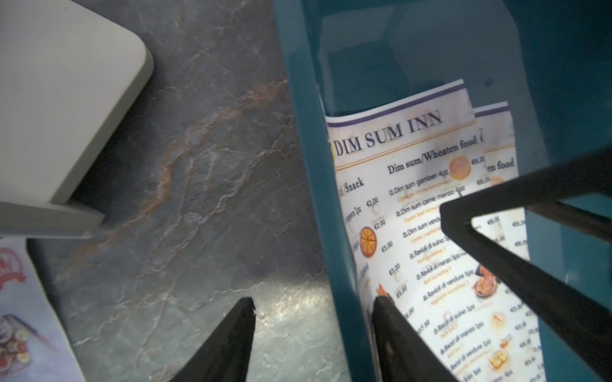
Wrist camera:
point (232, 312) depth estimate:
3.2 inches
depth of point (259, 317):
5.3 inches
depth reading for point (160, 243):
5.1 inches
